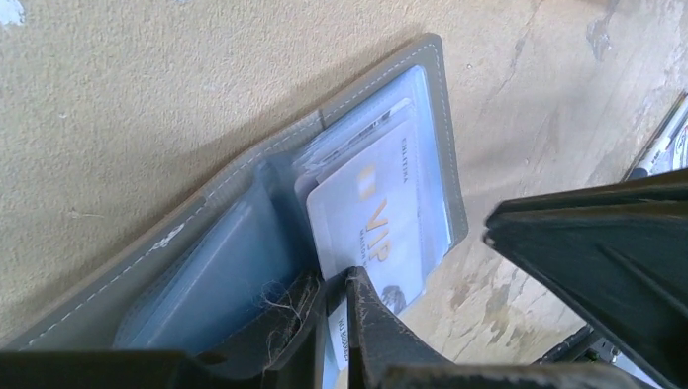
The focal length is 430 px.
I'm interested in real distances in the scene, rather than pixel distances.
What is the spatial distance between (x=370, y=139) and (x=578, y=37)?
16.0 centimetres

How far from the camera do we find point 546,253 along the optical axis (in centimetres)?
14.6

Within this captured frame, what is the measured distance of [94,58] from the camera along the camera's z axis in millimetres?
100

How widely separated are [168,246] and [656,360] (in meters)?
0.160

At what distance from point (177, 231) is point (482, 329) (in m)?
0.208

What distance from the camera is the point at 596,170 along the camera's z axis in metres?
0.297

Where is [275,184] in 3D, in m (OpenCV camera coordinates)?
(-0.022, -0.003, 0.137)

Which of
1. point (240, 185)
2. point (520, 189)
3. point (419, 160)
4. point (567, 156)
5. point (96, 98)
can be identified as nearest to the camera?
point (96, 98)

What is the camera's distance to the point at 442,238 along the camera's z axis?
19.7 cm

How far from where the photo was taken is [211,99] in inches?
4.66

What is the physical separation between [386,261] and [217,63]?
0.303 ft

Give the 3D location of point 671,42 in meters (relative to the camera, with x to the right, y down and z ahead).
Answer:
(0.248, -0.115, 0.313)

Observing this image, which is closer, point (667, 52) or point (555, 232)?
point (555, 232)

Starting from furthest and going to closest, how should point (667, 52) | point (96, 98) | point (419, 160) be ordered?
point (667, 52) → point (419, 160) → point (96, 98)

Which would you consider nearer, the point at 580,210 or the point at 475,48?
the point at 580,210

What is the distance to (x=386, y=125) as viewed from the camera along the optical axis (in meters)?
0.148

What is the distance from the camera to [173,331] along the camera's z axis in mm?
123

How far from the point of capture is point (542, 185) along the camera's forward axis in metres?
0.254

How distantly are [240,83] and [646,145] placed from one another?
363 millimetres

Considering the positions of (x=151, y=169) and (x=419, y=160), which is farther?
(x=419, y=160)

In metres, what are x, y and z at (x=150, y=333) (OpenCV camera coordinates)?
(-0.054, 0.039, 0.120)

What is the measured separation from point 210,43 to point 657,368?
171 millimetres

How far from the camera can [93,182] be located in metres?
0.107
